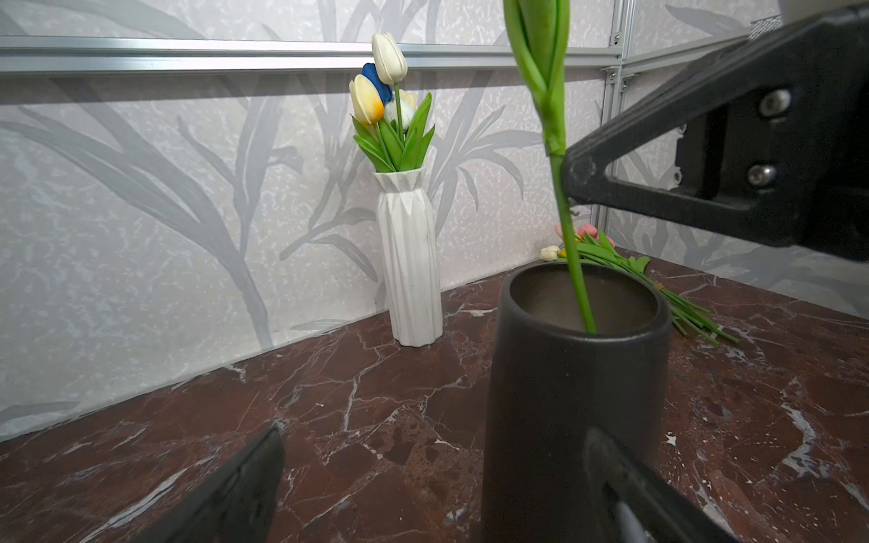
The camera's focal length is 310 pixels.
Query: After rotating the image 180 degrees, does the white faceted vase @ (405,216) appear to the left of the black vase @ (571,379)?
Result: No
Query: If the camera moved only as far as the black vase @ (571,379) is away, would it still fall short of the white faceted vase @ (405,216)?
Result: Yes
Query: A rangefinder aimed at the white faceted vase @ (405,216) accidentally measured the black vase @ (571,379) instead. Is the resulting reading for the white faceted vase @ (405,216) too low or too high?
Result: Too low
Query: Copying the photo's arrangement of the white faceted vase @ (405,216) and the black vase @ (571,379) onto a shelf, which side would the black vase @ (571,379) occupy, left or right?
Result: Right
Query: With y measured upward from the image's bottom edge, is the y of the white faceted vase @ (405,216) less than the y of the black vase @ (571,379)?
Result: No
